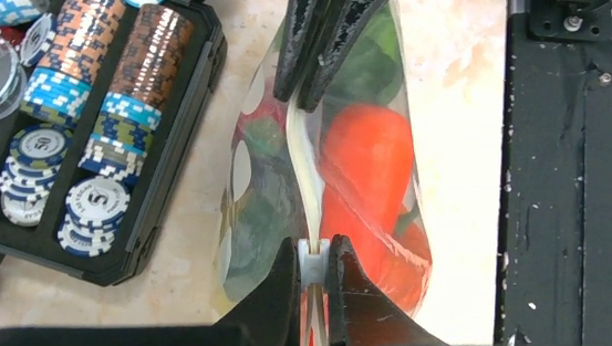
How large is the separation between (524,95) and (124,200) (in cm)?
32.1

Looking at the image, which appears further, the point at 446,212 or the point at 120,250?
the point at 446,212

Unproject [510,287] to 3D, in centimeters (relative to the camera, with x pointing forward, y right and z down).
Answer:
(36.4, 16.0, 9.0)

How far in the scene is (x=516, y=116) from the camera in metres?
0.387

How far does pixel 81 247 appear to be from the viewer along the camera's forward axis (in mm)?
319

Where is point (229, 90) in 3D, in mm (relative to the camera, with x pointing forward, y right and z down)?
(391, -61, -67)

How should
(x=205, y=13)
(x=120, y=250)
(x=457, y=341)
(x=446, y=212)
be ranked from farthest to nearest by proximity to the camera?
(x=446, y=212)
(x=205, y=13)
(x=120, y=250)
(x=457, y=341)

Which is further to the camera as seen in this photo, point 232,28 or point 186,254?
point 232,28

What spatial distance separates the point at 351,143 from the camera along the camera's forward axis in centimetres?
18.1

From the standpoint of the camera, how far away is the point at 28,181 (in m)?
0.325

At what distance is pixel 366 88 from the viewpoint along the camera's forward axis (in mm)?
181

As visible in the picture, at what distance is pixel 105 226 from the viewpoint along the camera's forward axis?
321mm

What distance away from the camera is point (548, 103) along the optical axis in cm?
38.8

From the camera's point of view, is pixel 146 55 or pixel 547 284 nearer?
pixel 146 55

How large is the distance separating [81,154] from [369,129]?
0.228 meters

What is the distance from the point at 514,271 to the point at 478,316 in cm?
4.5

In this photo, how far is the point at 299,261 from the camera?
124 mm

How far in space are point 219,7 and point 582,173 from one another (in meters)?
0.327

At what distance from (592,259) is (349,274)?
1.106 feet

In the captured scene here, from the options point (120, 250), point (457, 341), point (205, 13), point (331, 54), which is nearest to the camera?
point (457, 341)

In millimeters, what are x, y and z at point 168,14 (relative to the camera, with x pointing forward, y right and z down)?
(331, -93, -108)

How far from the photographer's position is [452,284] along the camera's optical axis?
1.204 ft

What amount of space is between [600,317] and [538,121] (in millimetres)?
161
